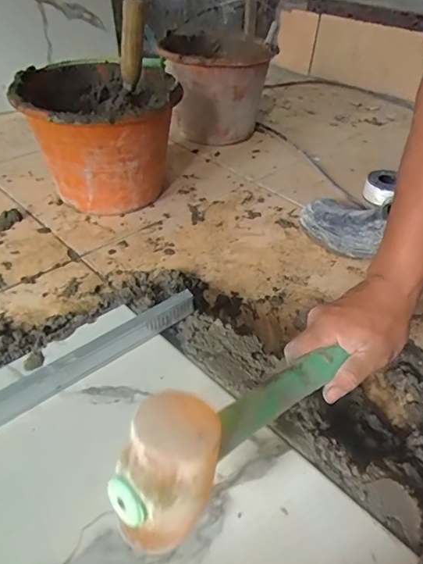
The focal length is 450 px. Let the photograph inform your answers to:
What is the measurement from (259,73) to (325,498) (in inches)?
36.36

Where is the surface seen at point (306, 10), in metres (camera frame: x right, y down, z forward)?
(0.312, -0.888, 1.479)

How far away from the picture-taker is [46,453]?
40.0cm

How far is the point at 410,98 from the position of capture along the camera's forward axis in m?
1.289

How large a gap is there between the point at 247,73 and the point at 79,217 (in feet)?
1.594

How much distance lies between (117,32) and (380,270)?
1132 mm

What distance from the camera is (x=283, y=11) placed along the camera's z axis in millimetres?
1503

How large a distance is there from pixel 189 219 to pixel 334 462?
0.527 metres

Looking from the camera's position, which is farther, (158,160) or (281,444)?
(158,160)

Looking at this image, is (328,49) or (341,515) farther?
(328,49)

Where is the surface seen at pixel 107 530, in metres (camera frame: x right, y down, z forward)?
(-0.081, 0.193, 0.347)

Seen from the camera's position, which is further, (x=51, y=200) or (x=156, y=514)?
(x=51, y=200)

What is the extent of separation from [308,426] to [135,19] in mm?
659

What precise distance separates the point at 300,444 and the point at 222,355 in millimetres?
129

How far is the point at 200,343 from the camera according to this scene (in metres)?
0.504

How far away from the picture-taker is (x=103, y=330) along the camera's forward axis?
1.740ft

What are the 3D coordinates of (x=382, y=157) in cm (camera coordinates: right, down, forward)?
(40.1, -29.1, 103.7)

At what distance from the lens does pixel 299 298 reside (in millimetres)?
655

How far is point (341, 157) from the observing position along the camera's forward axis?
1.038 m

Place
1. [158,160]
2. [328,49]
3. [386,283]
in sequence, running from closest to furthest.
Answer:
1. [386,283]
2. [158,160]
3. [328,49]

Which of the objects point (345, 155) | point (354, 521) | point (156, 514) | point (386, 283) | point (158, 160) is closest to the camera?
point (156, 514)

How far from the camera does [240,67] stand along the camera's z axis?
0.935 metres

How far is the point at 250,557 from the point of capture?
0.333 meters
